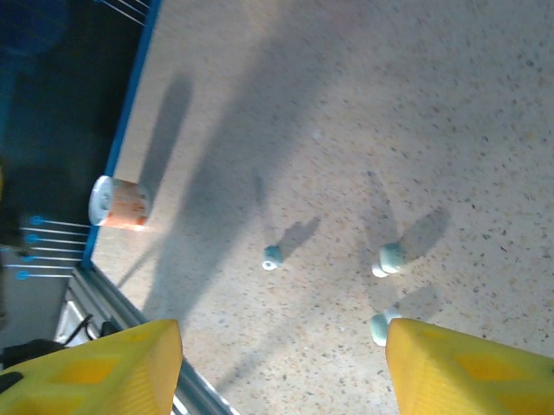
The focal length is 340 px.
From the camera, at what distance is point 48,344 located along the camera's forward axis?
1.373ft

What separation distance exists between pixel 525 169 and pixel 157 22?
65.2 cm

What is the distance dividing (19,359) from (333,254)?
1.234 feet

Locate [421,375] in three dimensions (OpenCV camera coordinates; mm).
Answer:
(31, 36, 73)

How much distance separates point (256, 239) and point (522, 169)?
0.763ft

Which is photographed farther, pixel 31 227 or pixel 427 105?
pixel 31 227

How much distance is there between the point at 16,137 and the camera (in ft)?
1.918

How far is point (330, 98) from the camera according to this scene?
0.318 metres

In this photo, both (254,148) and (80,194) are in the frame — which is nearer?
(254,148)

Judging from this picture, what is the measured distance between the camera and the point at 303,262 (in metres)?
0.307

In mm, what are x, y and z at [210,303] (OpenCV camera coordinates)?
(-77, 106, 384)

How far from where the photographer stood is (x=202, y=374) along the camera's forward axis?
0.373 metres

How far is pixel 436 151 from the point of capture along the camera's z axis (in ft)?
0.798

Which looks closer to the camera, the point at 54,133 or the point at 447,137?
the point at 447,137

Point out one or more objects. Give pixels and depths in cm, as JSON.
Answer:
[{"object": "table", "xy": [389, 104], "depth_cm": 27.5}]

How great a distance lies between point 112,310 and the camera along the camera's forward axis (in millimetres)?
548

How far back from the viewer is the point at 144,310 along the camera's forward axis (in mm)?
479

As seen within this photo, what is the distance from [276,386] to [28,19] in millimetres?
685
